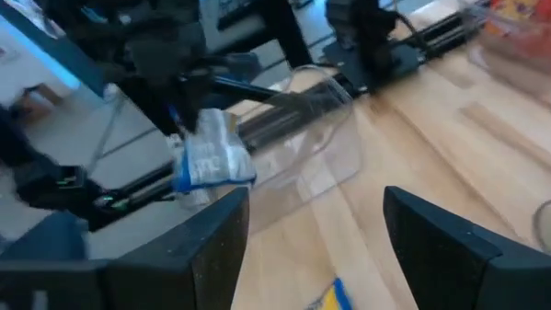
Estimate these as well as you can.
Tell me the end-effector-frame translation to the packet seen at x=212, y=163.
Left: 117 millimeters, down: 105 millimeters and forward: 267 millimeters
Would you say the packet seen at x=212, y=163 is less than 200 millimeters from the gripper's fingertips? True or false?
False
